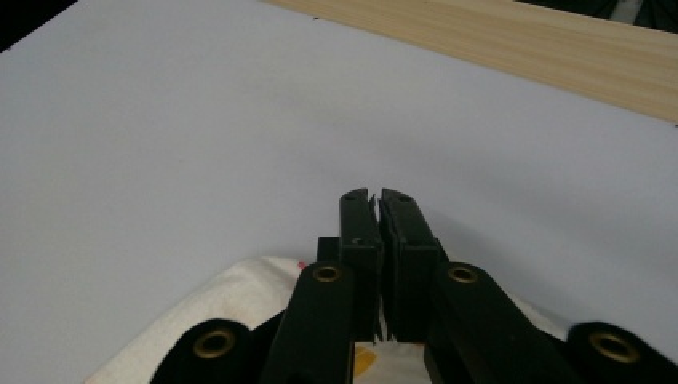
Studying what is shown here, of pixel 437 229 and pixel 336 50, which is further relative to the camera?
pixel 336 50

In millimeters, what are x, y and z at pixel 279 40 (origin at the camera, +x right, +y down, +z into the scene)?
(-38, -98, 222)

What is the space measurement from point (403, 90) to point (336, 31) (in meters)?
0.069

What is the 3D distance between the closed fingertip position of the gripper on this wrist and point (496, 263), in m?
0.058

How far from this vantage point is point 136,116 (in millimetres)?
205

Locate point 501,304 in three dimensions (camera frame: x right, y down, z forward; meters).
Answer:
(0.029, 0.020, 0.061)

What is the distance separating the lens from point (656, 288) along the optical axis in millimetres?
119

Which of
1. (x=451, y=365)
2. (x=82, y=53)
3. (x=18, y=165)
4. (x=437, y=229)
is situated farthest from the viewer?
(x=82, y=53)

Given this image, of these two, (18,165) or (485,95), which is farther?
(18,165)

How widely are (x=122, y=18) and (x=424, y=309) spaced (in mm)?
308

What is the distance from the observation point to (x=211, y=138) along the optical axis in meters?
0.187

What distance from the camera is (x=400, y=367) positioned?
0.093 meters

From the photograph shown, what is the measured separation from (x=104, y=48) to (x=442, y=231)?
0.263 meters

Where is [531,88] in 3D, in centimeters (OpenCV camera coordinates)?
(9.7, -5.2, 17.2)

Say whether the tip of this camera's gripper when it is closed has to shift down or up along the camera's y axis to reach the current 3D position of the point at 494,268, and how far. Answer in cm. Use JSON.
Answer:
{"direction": "down", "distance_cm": 2.0}

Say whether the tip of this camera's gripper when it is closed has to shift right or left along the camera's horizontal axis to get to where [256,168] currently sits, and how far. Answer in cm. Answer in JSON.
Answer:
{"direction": "left", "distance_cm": 4.9}

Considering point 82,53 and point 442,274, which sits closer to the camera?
point 442,274

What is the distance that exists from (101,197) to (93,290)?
0.050 meters

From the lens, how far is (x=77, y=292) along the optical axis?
0.498 feet

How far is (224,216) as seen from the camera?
160mm

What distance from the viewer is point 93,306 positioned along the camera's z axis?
5.79 inches

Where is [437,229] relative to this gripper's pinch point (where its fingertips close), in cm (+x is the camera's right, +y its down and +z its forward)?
(3.2, 0.7, 3.0)

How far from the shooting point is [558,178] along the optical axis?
0.145m

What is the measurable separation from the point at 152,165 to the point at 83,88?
0.320 feet

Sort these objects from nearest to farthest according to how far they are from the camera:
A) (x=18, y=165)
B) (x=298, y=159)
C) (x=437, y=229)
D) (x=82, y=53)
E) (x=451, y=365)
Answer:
(x=451, y=365) < (x=437, y=229) < (x=298, y=159) < (x=18, y=165) < (x=82, y=53)

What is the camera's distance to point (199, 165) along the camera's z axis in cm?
17.8

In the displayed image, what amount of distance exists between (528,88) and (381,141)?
79 millimetres
